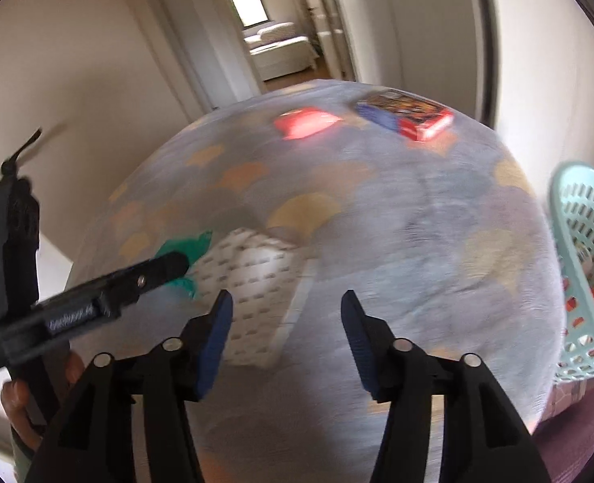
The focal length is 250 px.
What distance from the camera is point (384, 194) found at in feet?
0.587

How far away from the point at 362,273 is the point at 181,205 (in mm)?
205

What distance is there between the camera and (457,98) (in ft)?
1.453

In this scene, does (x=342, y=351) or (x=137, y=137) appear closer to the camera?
(x=342, y=351)

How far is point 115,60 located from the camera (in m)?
0.519

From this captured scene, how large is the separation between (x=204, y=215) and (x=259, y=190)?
60 millimetres

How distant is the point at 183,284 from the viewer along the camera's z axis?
0.548 feet

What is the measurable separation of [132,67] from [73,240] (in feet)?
2.176

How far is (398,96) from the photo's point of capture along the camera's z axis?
23.0 cm

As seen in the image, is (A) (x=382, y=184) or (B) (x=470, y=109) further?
(B) (x=470, y=109)

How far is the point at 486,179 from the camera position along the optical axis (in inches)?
6.10

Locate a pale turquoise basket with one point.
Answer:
[580, 257]

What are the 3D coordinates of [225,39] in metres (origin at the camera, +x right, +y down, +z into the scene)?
(-0.578, -1.680, 1.506)

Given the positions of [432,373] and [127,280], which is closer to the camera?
[432,373]

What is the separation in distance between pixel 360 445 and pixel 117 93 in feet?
3.282

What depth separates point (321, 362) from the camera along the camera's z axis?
12.4cm

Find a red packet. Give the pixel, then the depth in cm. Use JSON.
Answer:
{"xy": [305, 123], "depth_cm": 24.6}

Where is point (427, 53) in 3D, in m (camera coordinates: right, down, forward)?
(0.391, -0.544, 0.498)

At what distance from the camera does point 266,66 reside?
2.828 m
